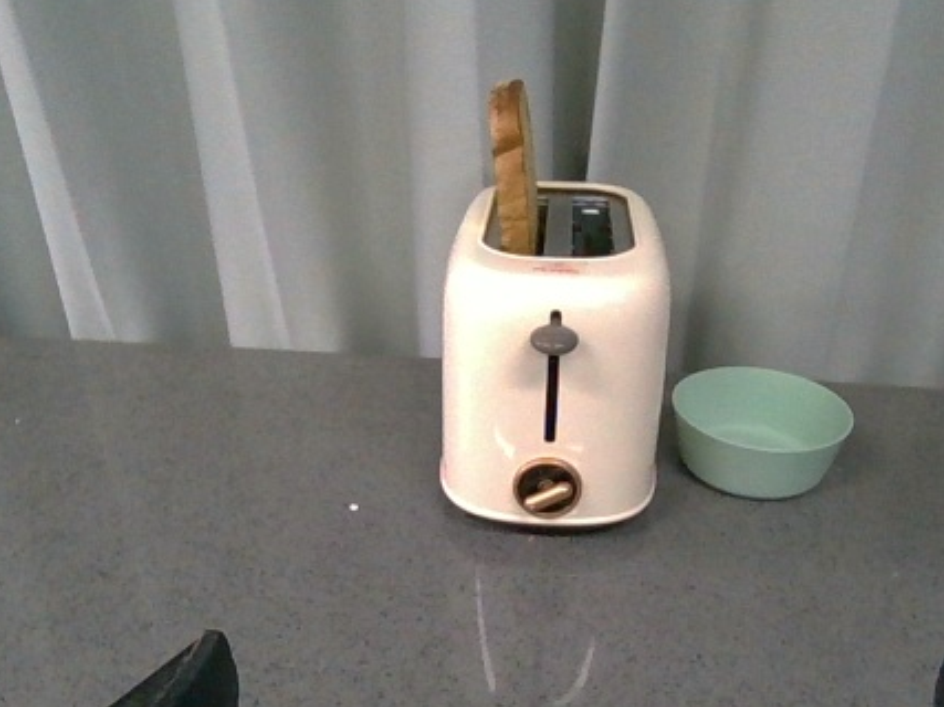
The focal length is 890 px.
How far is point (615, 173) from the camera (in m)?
0.662
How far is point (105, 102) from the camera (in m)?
0.689
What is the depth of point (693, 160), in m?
0.675
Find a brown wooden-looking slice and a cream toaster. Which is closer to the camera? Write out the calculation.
Brown wooden-looking slice: at (509, 118), depth ≈ 50.0 cm
Cream toaster: at (558, 332), depth ≈ 45.1 cm
Comparison: 45.1 < 50.0
Closer: cream toaster
